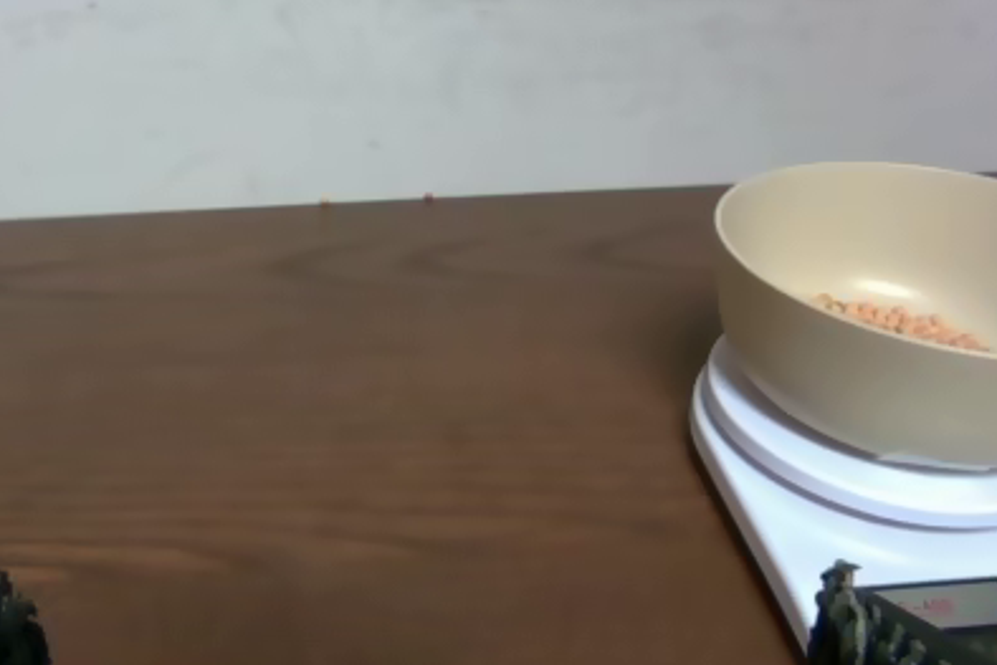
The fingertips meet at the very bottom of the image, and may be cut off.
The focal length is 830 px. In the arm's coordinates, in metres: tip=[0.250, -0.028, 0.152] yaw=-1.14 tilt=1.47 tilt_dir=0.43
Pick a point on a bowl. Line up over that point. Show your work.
Bowl: at (965, 246)
Where the gripper would land: below the image
Error right in the image ≈ 0.240 m
Error up in the image ≈ 0.274 m
Image right, in the arm's axes = (cos(yaw), sin(yaw)) = (cos(-1.14), sin(-1.14)) = (0.418, -0.909)
Image up, in the arm's axes = (-sin(yaw), cos(yaw)) = (0.909, 0.418)
Move = error right · image right + error up · image up = 0.240 · (0.418, -0.909) + 0.274 · (0.909, 0.418) = (0.349, -0.104) m
New position = tip + move = (0.250, -0.028) + (0.349, -0.104) = (0.599, -0.132) m
Length of the move = √(0.349² + (-0.104)²) = 0.364 m
Lined up to begin with (within 0.02 m)? 0.364 ≥ 0.02, so no
